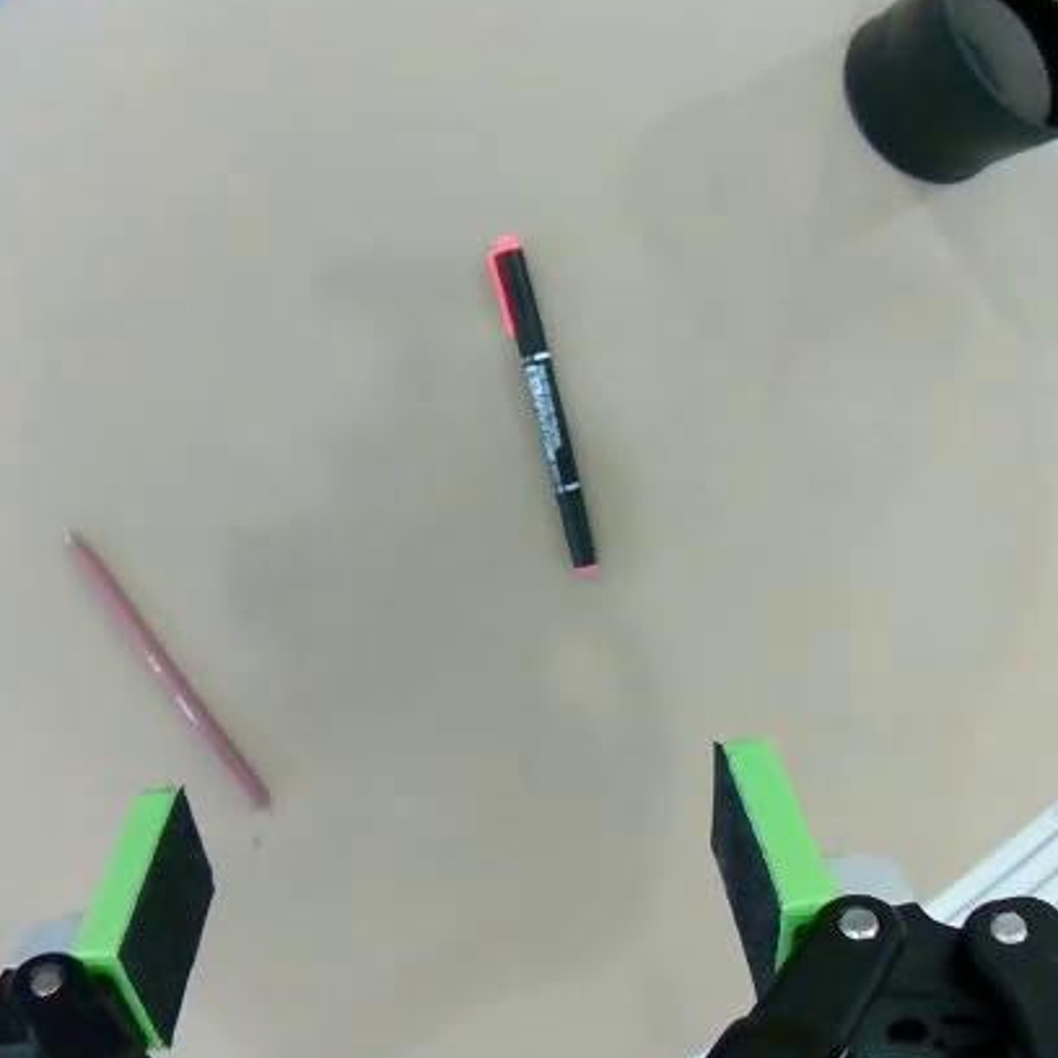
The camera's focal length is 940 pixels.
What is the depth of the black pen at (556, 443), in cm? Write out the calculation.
Physical size ≈ 13.7 cm
Edge pixels: (500, 237), (591, 572)
Size in pixels = √((591 - 500)² + (572 - 237)²) = 347 px
Distance from the camera = focal length × physical size / size in pixels = 940 × 13.7 / 347 = 37.1 cm
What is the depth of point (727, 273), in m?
0.361
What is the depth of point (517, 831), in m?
0.393
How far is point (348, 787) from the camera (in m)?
0.393
